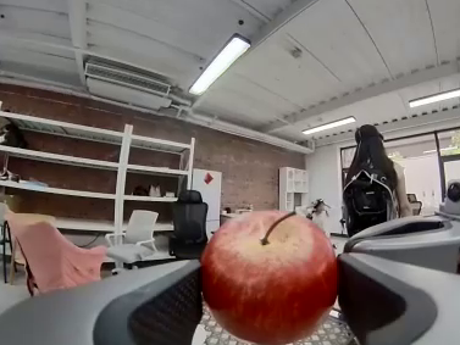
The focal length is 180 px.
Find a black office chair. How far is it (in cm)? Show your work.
Location: (188, 223)
Opposite edges: (174, 224), (206, 225)
Size in the image = sqrt((206 - 174)^2 + (225 - 224)^2) = 32 px
True size: about 37.9 cm
Depth = focal length * true size / size in the image = 180 * 37.9 / 32 = 213.2 cm
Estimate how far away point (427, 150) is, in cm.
324.9
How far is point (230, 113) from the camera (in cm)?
357.7
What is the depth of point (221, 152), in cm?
353.5
